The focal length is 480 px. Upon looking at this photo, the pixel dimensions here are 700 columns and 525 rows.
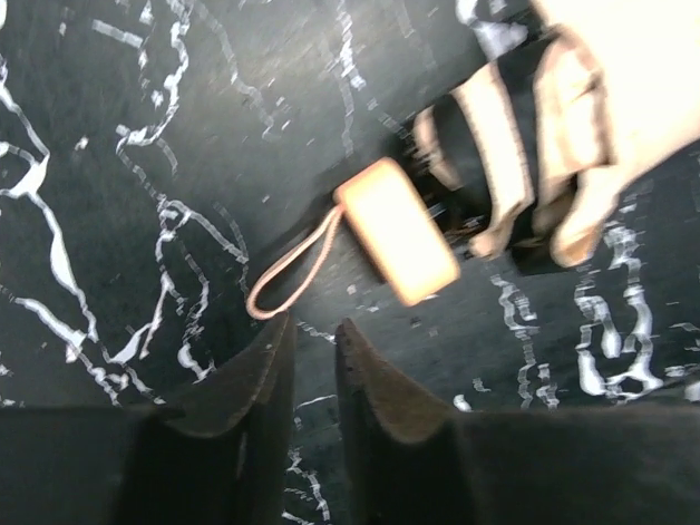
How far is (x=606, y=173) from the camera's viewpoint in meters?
0.159

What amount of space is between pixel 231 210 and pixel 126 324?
0.205 feet

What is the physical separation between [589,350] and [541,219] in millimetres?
107

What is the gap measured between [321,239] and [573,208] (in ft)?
0.305

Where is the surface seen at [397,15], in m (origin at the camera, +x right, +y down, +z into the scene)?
(0.018, -0.096, 0.189)

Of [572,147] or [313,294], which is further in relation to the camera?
[313,294]

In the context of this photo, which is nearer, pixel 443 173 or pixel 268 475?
pixel 268 475

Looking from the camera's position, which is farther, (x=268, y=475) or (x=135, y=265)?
(x=135, y=265)

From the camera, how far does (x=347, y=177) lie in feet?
0.644

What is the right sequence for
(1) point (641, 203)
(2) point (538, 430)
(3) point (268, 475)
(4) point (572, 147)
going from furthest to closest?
(1) point (641, 203) → (4) point (572, 147) → (3) point (268, 475) → (2) point (538, 430)

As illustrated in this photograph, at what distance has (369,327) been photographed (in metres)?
0.211

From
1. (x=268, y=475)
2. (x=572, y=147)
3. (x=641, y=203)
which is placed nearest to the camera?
(x=268, y=475)

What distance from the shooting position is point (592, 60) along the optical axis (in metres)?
0.160

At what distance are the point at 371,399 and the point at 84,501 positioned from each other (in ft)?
0.189

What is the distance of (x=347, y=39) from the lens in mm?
186

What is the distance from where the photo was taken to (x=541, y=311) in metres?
0.229

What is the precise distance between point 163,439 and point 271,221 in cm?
16.1

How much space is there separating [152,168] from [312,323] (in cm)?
8.9

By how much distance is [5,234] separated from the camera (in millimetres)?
171

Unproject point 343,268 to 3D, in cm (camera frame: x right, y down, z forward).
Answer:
(-0.3, 0.2, 20.3)

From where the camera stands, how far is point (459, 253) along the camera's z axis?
21.4 centimetres

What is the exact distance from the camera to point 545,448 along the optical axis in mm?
33

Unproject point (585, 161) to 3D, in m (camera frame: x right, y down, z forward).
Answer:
(0.076, -0.033, 0.160)
